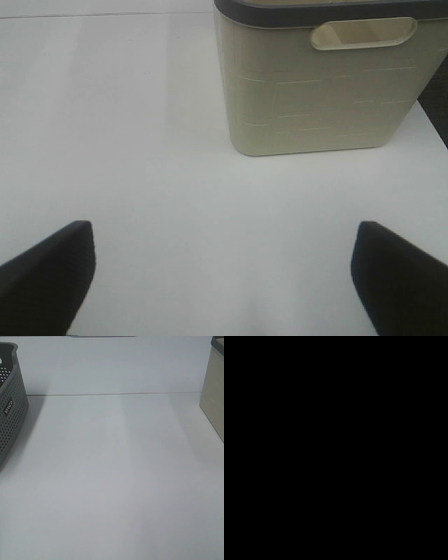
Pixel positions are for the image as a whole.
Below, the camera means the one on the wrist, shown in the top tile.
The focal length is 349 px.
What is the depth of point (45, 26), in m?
0.633
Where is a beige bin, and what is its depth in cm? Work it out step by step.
Position in the image: (315, 84)
Edge pixels: (222, 78), (431, 78)
Size in the image = 431 - 222 = 209 px
True size ≈ 21.4 cm
Depth = focal length · true size / size in the image = 349 · 21.4 / 209 = 35.7 cm
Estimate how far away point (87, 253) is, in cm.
11.3
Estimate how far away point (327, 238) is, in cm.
38.4
